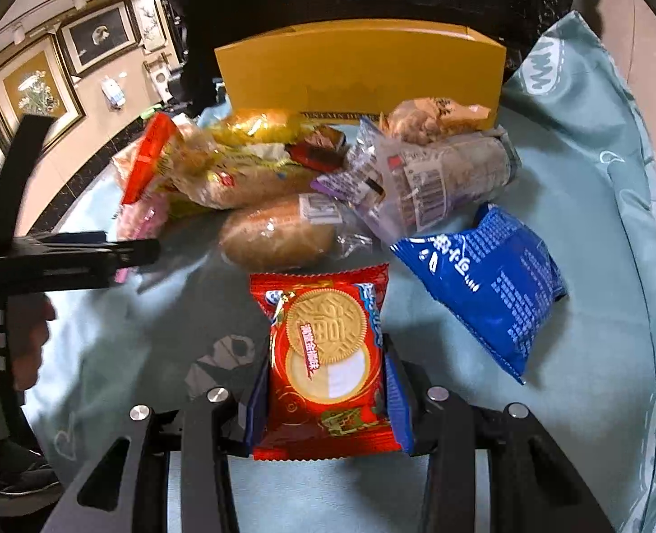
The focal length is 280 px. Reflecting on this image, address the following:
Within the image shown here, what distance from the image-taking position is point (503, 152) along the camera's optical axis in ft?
0.56

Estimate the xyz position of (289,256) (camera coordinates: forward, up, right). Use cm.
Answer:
(15.4, 0.6, -2.1)

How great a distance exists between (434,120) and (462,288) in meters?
0.14

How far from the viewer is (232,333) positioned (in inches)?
6.06

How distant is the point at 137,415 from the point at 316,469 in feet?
0.29

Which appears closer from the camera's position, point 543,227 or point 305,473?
point 305,473

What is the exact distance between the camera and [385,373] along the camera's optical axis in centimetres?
9.5

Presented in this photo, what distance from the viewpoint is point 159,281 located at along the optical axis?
18.9 centimetres

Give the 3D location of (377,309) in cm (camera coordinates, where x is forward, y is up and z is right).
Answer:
(11.0, -1.7, 2.0)

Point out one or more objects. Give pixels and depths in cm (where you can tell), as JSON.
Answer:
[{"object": "wrapped bun", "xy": [283, 234], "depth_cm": 14.8}, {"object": "yellow box", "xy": [359, 71], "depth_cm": 23.6}, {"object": "red cookie packet", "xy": [325, 360], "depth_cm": 9.6}, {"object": "clear wrapped roll", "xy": [441, 175]}, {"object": "blue packet", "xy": [486, 279], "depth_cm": 11.7}]

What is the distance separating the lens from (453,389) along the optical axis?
12.1cm

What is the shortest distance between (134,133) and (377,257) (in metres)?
3.75

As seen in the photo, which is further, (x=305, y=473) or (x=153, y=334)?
(x=153, y=334)

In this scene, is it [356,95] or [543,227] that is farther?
[356,95]

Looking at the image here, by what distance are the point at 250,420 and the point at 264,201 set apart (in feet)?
0.46

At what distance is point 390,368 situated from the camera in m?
0.09

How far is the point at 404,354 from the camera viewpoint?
13.7 centimetres

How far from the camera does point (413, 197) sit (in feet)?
0.46
